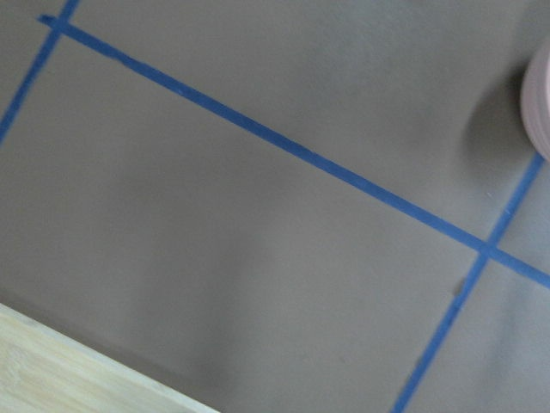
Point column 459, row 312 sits 33.7 cm from the camera.
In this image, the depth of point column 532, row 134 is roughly 29.7 cm.
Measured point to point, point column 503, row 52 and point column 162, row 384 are 39.8 cm apart.
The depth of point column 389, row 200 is 33.3 cm.
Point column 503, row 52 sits 33.1 cm from the camera.
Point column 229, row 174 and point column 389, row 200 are 13.6 cm apart.
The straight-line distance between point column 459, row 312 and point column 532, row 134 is 15.4 cm.
